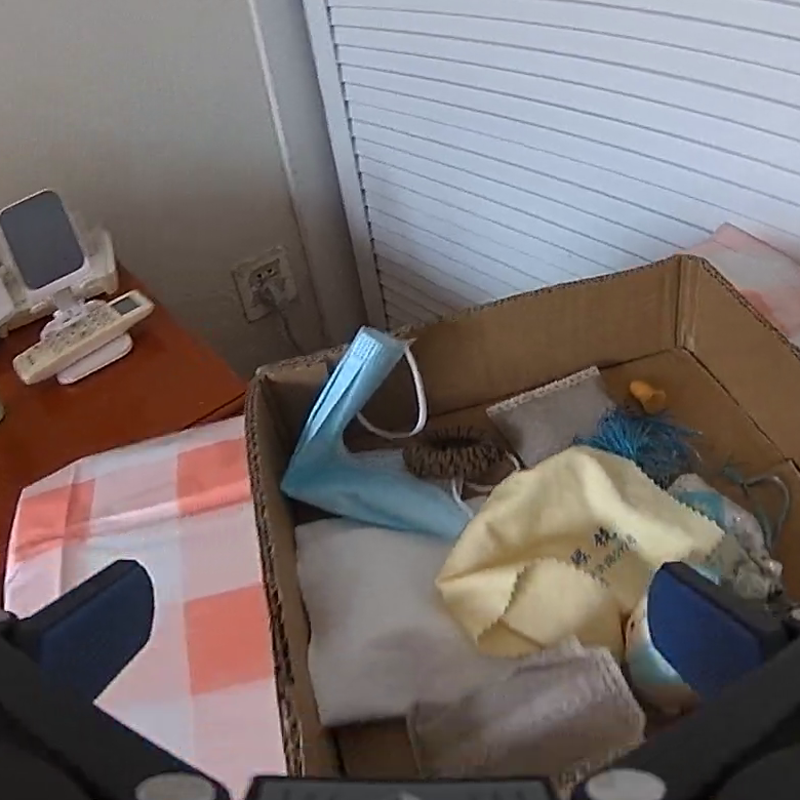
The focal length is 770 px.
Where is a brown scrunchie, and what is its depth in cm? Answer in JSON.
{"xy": [440, 455], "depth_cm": 35.5}
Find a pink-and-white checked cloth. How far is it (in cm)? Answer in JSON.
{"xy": [166, 506], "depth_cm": 40.7}
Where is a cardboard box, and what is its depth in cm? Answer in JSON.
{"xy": [674, 325], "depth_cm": 42.1}
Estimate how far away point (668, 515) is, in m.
0.301
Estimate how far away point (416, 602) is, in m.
0.295
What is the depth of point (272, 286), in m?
1.039
